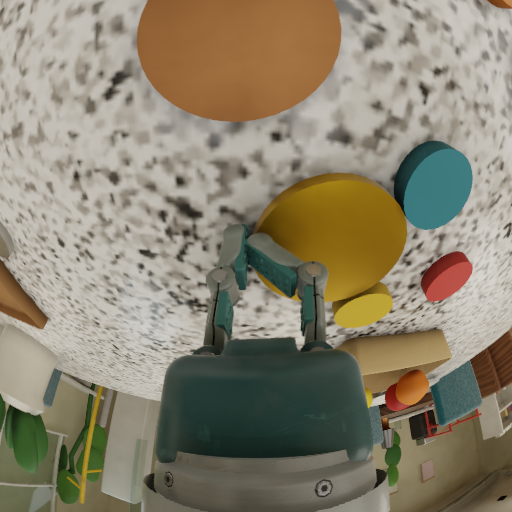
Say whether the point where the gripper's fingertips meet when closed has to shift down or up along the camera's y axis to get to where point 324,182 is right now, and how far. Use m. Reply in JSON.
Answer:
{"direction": "up", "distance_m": 0.028}

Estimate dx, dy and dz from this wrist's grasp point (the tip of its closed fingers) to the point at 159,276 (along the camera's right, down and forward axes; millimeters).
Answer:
(-72, 19, 36)

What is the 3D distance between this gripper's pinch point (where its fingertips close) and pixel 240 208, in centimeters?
2.3

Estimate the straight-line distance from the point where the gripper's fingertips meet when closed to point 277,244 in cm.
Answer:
1.3

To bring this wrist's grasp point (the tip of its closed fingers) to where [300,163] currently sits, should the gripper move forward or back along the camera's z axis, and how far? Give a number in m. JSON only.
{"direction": "back", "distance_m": 0.021}

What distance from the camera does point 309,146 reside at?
0.093 meters

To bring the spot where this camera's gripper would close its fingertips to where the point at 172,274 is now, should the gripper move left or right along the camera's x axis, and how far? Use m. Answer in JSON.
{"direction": "left", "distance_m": 0.061}

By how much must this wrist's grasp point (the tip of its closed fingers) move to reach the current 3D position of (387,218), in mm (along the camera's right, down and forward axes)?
(68, -15, -13)

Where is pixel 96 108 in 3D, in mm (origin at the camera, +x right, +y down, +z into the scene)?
(-76, -70, 75)

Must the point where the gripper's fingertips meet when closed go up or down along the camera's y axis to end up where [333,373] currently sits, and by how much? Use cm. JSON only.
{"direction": "down", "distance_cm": 3.4}

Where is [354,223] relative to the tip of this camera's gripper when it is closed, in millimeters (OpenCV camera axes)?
(49, -12, -9)

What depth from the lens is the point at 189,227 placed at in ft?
0.413

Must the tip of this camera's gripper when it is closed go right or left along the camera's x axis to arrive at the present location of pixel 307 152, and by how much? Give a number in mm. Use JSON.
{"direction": "right", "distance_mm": 21}

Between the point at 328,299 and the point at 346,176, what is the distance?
0.090m

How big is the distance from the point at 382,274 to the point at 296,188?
87 millimetres

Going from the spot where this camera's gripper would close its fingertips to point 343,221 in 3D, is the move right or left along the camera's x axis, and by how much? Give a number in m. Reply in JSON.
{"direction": "right", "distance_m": 0.042}

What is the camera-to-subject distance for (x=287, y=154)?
0.096 m

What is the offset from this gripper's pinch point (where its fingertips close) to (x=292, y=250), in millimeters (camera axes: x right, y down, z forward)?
(18, 2, 5)

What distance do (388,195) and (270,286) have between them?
0.292ft

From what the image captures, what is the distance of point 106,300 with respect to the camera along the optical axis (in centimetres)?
18.4
